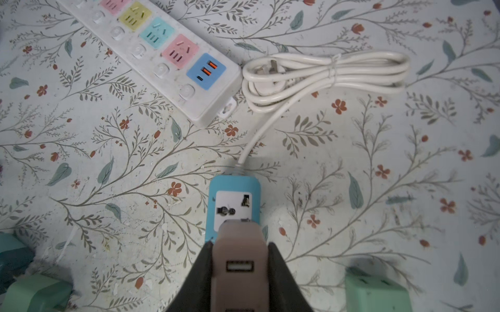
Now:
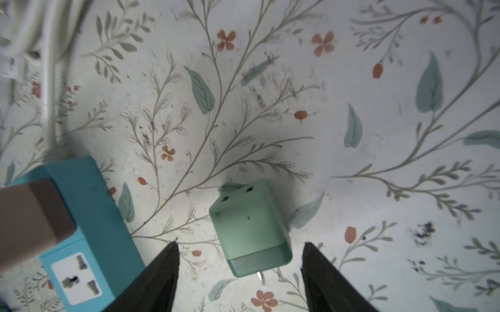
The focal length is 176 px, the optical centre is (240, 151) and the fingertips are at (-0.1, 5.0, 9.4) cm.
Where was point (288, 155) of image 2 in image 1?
[409, 267]
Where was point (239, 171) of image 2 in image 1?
[367, 262]
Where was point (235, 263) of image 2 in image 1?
out of view
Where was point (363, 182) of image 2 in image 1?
out of view
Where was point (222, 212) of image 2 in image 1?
[372, 294]
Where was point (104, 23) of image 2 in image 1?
[301, 120]
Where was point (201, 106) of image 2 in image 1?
[352, 202]
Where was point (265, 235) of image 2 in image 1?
out of view
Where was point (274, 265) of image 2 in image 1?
out of view
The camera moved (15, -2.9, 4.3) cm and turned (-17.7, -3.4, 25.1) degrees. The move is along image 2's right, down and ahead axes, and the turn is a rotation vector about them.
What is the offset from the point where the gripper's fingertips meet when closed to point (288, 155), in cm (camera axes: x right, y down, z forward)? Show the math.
Match in image 1: (409, 267)
Lens distortion: small
With the camera's turn undone = (409, 267) rotated by (17.7, 3.4, -25.1) degrees = (437, 128)
Shift in x = 437 − 288 = 149 px
Pixels from centre = 437 − 240 = 197 px
Depth = (focal length × move right − pixels from centre × move ahead) / shift = (176 × 15 − 197 × 4.3) / 149 = (2640 − 847.1) / 149 = 1792.9 / 149 = 12.0 cm
Right of the camera = (x − centre x) × depth / focal length = (288 − 240) × 12.0 / 176 = 3.3 cm
Down from the camera = (y − centre y) × depth / focal length = (155 − 151) × 12.0 / 176 = 0.3 cm
From the fingertips = (right, down, depth) − fingertips = (3.3, 0.3, 12.0) − (-0.1, 5.0, 9.4) = (3.4, -4.7, 2.6) cm
Would the fingertips close on that exact spot? no
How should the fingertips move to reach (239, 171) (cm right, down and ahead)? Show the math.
Match in image 1: (367, 262)
Lens distortion: small
With the camera's turn undone = (367, 262) rotated by (17.7, 3.4, -25.1) degrees = (394, 141)
Shift in x = 394 − 239 = 155 px
Pixels from centre = 394 − 240 = 154 px
Depth = (focal length × move right − pixels from centre × move ahead) / shift = (176 × 15 − 154 × 4.3) / 155 = (2640 − 662.2) / 155 = 1977.8 / 155 = 12.8 cm
Right of the camera ≈ -0.1 cm
Down from the camera ≈ 1.3 cm
From the fingertips = (right, down, depth) − fingertips = (-0.1, 1.3, 12.8) − (-0.1, 5.0, 9.4) = (0.0, -3.7, 3.4) cm
Would the fingertips close on that exact spot? no
